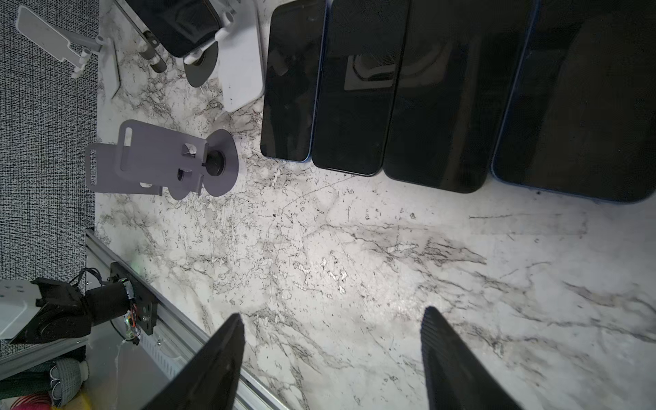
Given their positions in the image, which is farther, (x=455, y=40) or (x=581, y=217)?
(x=455, y=40)

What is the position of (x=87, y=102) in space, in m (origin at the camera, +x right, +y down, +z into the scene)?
(-0.605, -0.230, 0.598)

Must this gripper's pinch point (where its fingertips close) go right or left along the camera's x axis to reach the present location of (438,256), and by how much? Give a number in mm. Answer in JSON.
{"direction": "right", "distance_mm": 93}

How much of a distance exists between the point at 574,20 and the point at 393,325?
0.22m

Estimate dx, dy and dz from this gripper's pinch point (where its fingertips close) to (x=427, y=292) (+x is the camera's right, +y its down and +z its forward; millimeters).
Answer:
(87, 21, 86)

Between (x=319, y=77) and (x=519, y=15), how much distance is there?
14.4cm

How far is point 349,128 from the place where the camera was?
0.20m

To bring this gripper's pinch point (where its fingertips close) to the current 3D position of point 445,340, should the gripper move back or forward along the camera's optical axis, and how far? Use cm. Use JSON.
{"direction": "back", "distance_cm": 2.0}

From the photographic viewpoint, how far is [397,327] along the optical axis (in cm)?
19.4

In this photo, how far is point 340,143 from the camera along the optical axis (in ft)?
0.68

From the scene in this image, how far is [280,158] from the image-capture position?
247mm

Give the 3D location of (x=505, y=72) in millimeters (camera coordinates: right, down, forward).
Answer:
(118, -73, 145)

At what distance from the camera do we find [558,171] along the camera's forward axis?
5.29 inches

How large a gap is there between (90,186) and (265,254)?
0.24 meters

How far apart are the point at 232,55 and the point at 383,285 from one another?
11.64 inches

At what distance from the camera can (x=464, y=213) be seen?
0.17m

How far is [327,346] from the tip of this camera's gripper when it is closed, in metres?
0.16

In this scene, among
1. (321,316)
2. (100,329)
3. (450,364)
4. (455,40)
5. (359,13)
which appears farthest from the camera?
(100,329)

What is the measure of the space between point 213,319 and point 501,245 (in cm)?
35.4

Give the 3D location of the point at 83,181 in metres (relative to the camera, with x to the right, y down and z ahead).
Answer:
(-0.636, -0.038, 0.619)

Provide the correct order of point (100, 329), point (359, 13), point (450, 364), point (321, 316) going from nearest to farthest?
point (450, 364), point (359, 13), point (321, 316), point (100, 329)

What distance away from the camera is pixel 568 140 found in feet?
0.43

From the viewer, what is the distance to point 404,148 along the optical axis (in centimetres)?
17.9

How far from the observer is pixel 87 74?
0.59 m

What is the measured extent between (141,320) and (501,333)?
0.56 meters

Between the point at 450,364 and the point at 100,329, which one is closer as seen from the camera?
the point at 450,364

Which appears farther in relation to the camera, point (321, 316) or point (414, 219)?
point (321, 316)
